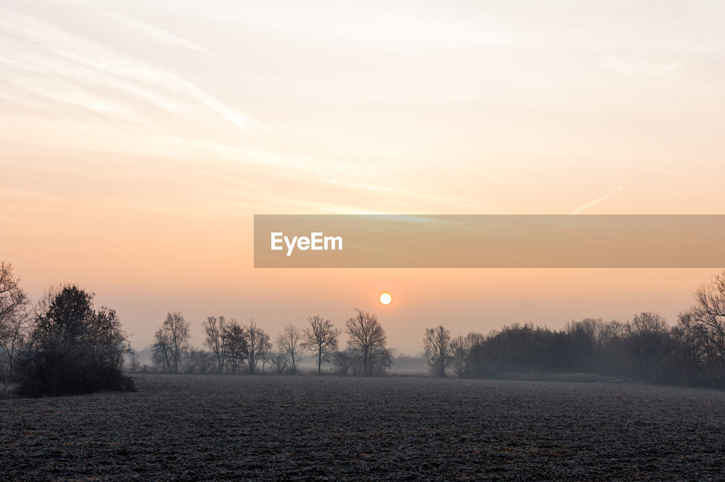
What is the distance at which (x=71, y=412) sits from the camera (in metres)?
31.1

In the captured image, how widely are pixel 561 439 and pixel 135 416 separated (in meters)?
21.1

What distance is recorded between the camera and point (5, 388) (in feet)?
151

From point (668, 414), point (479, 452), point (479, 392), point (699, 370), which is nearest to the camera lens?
point (479, 452)

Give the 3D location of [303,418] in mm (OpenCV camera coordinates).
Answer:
(-3068, 9232, 29500)

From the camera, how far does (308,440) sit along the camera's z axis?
22500mm

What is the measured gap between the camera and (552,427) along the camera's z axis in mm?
27156

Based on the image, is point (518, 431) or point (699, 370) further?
point (699, 370)

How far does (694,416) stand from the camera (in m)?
32.6

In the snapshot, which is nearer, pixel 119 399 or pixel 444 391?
pixel 119 399

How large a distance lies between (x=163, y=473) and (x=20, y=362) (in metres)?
34.3

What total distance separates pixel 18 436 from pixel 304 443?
11.1 meters

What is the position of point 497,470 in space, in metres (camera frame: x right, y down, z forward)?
(4.13, 7.06, 17.48)

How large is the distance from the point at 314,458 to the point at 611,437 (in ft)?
43.2

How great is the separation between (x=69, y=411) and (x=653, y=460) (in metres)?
29.0

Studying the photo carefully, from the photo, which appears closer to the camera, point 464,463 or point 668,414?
point 464,463

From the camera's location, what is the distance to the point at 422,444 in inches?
867

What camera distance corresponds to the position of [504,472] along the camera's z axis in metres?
17.2

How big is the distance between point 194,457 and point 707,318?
7765 cm

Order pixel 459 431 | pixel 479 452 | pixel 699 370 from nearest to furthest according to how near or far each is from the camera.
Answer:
pixel 479 452, pixel 459 431, pixel 699 370

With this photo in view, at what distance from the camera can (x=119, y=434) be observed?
23.4 m

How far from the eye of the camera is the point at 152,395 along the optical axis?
44.4 meters

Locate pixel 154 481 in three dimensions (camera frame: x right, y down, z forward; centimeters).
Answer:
(-563, 654, 1545)
